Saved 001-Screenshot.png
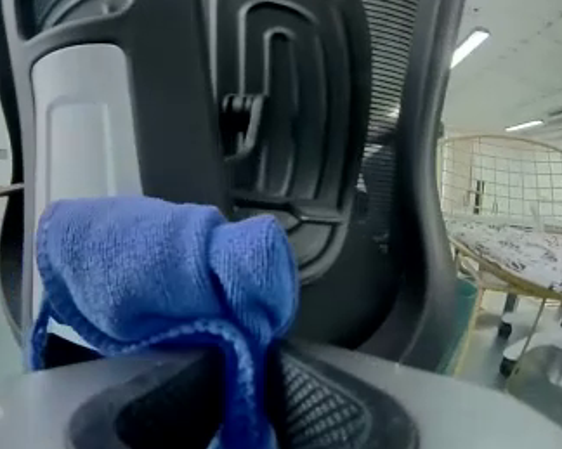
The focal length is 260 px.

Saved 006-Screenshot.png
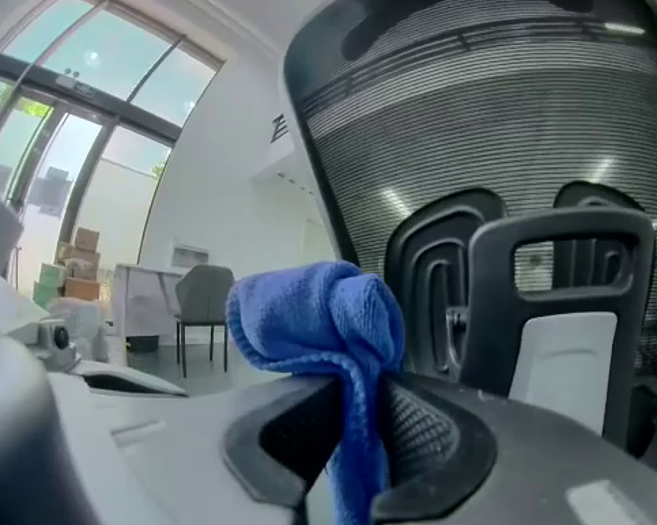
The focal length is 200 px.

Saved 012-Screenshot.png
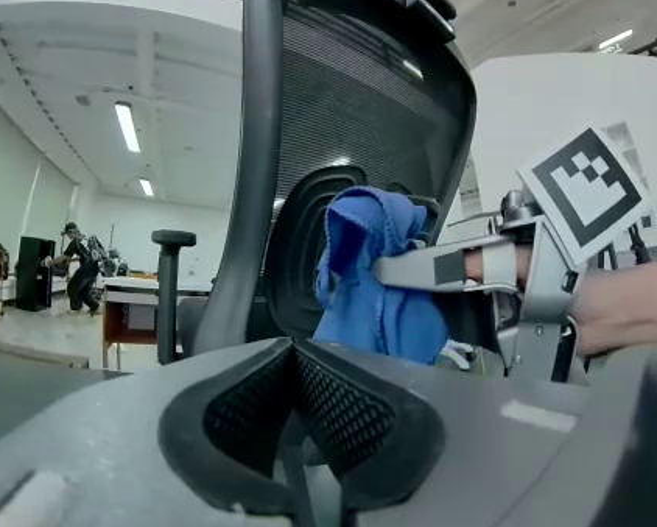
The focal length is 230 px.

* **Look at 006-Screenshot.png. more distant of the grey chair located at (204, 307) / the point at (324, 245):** the point at (324, 245)
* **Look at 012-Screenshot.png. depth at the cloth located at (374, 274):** 201 mm
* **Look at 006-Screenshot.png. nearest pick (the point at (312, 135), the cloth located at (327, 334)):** the cloth located at (327, 334)
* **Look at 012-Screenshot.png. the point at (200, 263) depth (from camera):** 4995 mm
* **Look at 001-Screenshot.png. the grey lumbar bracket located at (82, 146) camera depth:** 99 mm
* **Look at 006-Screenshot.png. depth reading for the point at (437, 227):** 176 mm
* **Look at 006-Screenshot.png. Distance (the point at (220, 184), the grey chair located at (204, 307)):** 2054 mm
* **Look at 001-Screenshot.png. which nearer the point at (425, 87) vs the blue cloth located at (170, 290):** the blue cloth located at (170, 290)
